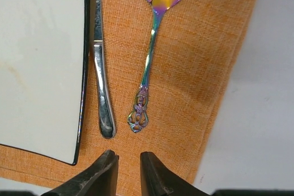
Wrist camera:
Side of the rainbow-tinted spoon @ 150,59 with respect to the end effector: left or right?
right

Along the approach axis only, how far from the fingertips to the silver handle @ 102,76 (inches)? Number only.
3.3

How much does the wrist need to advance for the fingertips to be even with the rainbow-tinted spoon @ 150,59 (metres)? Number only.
0.084

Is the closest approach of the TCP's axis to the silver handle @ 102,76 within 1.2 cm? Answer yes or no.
no

